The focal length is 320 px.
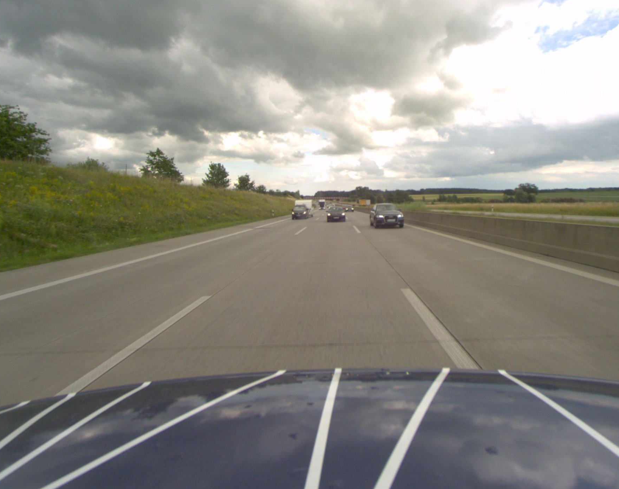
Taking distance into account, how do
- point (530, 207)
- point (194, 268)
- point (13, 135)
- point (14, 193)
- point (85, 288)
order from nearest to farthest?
point (85, 288), point (194, 268), point (14, 193), point (13, 135), point (530, 207)

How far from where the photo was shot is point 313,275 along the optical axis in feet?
25.4

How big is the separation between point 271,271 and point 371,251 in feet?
13.0

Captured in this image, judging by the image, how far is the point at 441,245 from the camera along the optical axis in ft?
38.6

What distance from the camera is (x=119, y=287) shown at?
756cm

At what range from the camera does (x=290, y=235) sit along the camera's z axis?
18018 millimetres

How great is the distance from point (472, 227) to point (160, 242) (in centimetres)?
1493

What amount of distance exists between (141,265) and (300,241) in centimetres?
654

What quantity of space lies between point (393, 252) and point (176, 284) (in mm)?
6455

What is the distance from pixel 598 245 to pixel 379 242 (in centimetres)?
756

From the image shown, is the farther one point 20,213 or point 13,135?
point 13,135

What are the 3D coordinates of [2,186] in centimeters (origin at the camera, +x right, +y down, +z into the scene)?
(-1634, -325, 1857)

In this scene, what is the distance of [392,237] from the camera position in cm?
1501

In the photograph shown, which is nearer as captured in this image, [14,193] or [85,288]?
[85,288]

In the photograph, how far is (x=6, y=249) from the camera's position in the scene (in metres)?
13.6

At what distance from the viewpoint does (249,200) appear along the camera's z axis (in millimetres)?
62948

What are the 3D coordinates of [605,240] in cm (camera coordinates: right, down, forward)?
(631, -7, 624)

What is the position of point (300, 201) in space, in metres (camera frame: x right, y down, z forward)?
(-0.94, -6.00, 44.02)

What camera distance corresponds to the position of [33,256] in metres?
13.9

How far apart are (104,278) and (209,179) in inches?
2692

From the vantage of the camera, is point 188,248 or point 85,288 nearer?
point 85,288

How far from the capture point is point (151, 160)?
50.0 metres

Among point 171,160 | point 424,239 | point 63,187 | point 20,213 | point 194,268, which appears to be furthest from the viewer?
point 171,160
